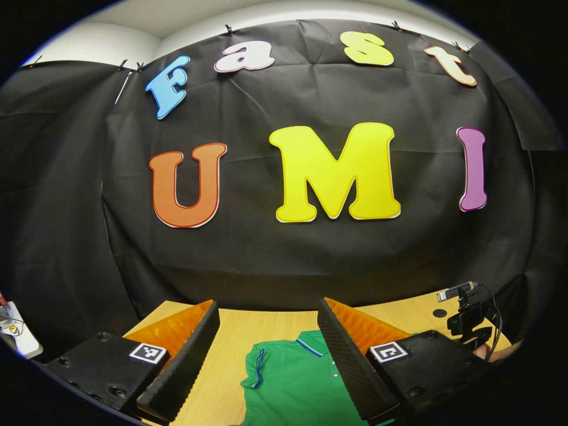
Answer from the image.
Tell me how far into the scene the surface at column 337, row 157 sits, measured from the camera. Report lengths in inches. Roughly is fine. 17 inches
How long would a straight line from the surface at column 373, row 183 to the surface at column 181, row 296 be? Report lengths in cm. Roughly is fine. 71 centimeters
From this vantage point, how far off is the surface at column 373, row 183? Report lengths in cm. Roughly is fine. 44 centimeters
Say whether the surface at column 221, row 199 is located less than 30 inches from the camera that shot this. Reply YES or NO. YES
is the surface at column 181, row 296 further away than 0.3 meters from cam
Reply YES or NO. YES
